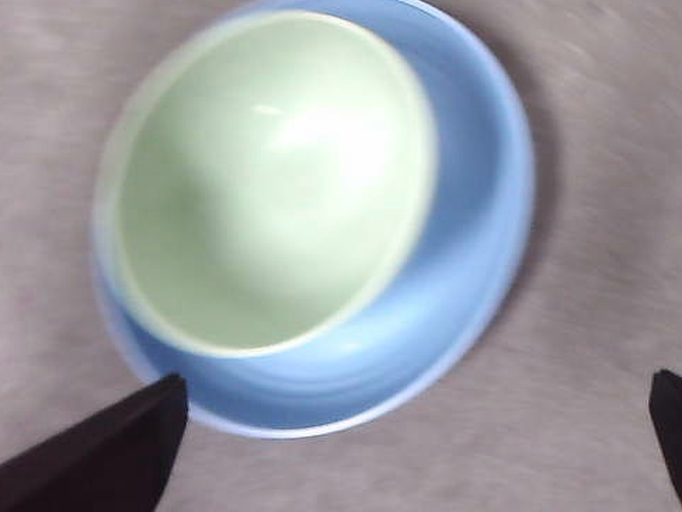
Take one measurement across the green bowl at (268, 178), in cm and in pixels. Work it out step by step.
Real span ~ 13.5 cm
Edges: (265, 14), (265, 352)
Apparent span = 352 - 14 = 338 px
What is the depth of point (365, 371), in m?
0.275
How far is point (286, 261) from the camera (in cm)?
28.5
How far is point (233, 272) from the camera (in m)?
0.281
